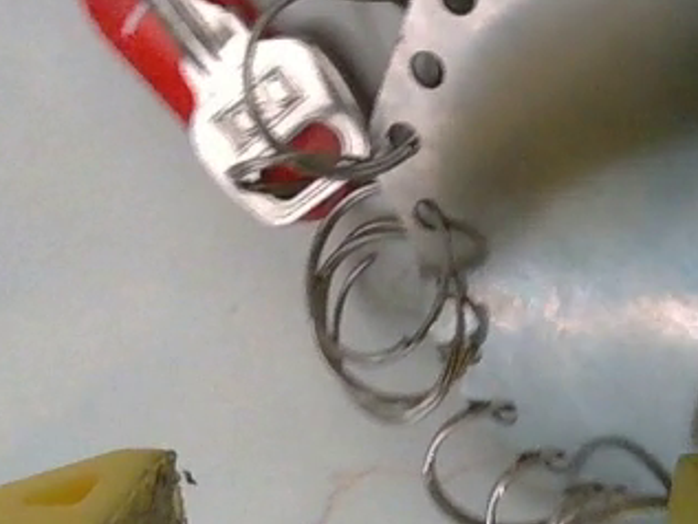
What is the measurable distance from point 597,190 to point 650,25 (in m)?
0.020

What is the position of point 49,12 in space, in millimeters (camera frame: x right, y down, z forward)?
(-45, -37, 129)

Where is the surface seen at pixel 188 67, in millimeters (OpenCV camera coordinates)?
(-21, -26, 113)

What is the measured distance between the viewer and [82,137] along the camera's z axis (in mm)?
140

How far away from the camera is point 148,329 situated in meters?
0.157

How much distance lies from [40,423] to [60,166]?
75mm

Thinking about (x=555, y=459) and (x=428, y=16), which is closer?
(x=428, y=16)

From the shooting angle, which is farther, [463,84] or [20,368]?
[20,368]

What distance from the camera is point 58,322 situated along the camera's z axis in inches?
6.79

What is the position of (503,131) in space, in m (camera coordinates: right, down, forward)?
(0.017, -0.015, 0.096)

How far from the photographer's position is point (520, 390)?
11.5 centimetres

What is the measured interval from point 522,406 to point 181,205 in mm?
59

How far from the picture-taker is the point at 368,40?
10.2cm

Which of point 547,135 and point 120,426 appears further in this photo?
point 120,426

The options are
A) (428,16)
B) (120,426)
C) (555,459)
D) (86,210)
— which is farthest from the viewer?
(120,426)

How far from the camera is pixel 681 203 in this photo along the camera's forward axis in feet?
0.294

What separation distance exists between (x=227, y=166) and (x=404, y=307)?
3.1cm

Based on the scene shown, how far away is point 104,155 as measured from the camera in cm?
13.9

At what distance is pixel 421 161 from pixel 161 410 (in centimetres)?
8.7

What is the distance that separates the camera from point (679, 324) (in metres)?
0.097

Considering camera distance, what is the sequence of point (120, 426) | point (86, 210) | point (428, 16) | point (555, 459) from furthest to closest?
point (120, 426) → point (86, 210) → point (555, 459) → point (428, 16)

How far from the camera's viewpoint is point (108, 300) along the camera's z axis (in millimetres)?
159

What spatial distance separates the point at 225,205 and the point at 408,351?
0.113 ft
